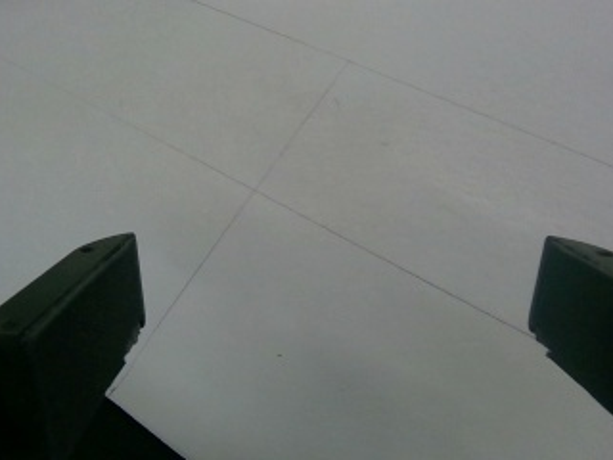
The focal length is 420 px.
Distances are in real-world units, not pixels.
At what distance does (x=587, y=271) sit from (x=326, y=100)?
0.165m

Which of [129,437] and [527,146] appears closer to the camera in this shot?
[129,437]

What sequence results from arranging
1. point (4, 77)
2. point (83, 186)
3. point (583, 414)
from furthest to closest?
point (4, 77) → point (83, 186) → point (583, 414)

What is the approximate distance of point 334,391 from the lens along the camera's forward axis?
166mm

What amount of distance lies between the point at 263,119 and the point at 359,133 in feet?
0.166

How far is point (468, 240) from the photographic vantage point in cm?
18.7

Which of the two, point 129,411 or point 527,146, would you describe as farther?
point 527,146

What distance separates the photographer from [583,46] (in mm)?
226

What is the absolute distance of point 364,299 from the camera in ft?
0.588

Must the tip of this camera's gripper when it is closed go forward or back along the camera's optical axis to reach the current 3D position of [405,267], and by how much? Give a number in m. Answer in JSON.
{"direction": "forward", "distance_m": 0.071}

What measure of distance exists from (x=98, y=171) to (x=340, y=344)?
5.85 inches

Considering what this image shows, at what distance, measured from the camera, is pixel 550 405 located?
160 mm

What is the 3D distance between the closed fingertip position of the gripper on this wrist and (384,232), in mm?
83

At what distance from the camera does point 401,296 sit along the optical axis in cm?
17.9

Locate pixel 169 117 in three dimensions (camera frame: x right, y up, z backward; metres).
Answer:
(-0.074, 0.060, -0.222)

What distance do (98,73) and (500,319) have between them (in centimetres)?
24.6

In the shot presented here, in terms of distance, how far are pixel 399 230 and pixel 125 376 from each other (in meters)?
0.134

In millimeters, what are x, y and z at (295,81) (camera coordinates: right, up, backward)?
(-6, 81, -227)

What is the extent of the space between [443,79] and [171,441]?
215 mm

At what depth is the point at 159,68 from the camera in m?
0.237

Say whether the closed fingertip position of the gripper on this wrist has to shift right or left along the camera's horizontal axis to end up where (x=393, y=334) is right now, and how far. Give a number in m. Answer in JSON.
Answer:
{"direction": "right", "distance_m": 0.030}

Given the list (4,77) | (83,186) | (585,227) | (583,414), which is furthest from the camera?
(4,77)

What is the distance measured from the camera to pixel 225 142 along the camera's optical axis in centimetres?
21.4

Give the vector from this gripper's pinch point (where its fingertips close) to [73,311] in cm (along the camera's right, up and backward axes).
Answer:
(-4.4, -0.7, 4.7)

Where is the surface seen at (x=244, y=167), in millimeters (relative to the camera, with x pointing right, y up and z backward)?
(-31, 31, -208)

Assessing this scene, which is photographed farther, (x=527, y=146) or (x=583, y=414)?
(x=527, y=146)

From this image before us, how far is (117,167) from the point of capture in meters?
0.212
